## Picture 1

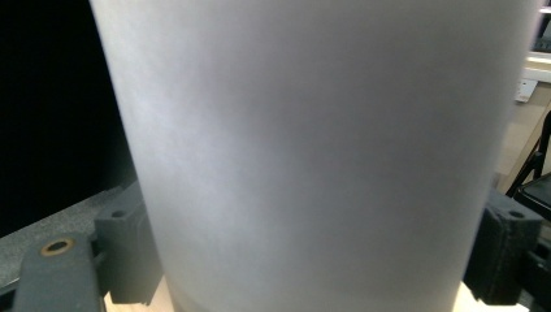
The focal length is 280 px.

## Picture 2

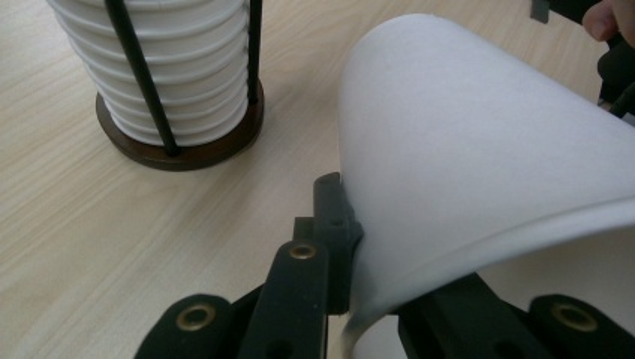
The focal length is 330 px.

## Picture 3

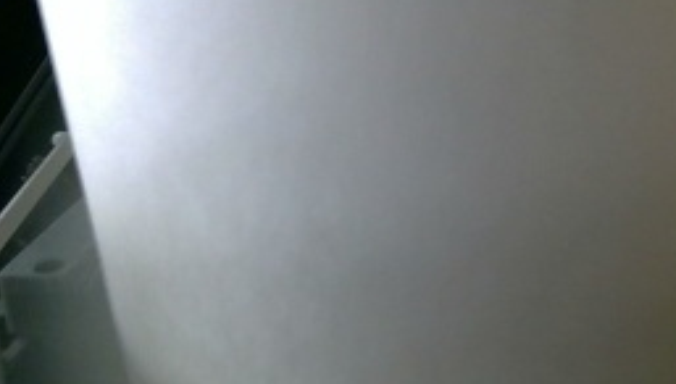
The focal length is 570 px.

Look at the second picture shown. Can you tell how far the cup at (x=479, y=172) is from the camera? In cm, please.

6.6 cm

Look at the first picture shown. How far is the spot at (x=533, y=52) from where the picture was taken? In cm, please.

115.1 cm

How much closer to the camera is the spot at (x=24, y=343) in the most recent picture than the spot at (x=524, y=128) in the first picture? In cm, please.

110.1 cm

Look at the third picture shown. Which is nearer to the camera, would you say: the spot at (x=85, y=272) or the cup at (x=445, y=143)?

the cup at (x=445, y=143)

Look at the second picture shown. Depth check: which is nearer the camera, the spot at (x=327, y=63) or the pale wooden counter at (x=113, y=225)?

the pale wooden counter at (x=113, y=225)

